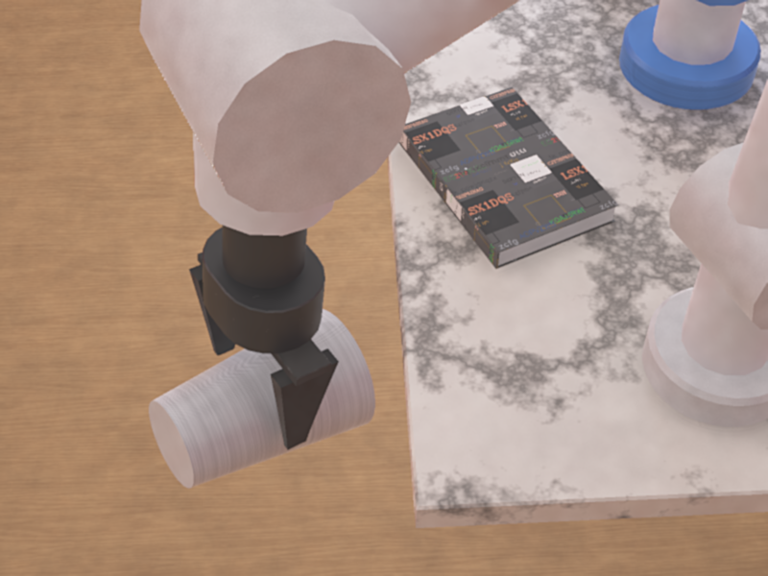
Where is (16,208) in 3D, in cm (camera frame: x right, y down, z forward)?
(-63.1, -13.6, 201.4)

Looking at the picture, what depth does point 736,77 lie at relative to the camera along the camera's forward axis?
1088 mm

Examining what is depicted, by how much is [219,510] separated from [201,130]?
4.026 ft

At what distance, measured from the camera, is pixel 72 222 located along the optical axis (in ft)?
6.54

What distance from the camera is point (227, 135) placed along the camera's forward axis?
18.11 inches

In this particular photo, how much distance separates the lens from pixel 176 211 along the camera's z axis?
2008 millimetres

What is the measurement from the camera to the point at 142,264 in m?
1.93

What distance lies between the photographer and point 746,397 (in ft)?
2.79

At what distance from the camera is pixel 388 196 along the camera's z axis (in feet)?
6.67

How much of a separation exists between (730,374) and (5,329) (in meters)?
1.30

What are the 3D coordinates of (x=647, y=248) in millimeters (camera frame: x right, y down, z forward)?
(224, -34, 994)

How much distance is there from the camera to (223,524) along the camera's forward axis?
1.62 meters

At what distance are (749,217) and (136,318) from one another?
1.27m

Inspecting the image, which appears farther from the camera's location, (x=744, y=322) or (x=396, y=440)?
(x=396, y=440)

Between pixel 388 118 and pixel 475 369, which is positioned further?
pixel 475 369

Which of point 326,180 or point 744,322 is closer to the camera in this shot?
point 326,180

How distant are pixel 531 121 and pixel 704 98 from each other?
168 millimetres
